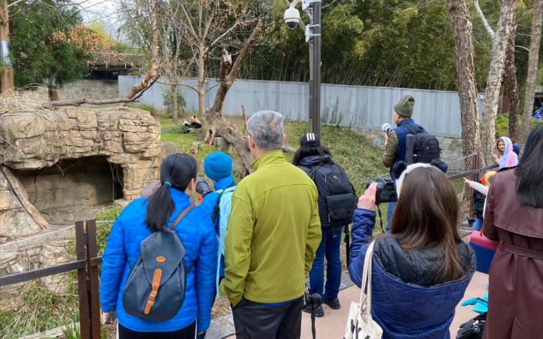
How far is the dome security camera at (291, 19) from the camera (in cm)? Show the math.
Opposite edges: (292, 7), (292, 29)
Actual size ≈ 34.3 cm
Size in pixels = 29 - 7 = 22 px
Focal length ≈ 420 px
Depth = focal length · actual size / size in pixels = 420 · 34.3 / 22 = 654.8 cm
